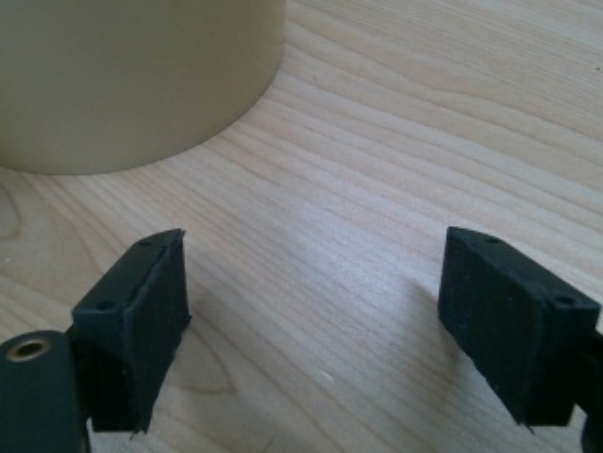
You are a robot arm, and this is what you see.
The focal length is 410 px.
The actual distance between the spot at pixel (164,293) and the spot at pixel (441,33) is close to 15cm.
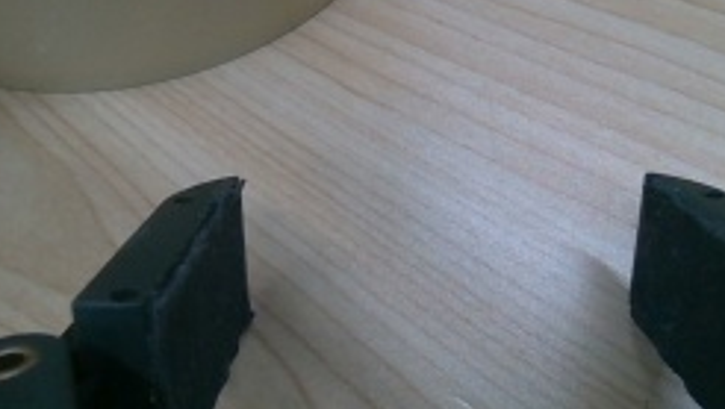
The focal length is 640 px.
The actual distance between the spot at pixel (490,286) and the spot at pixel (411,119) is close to 4cm.
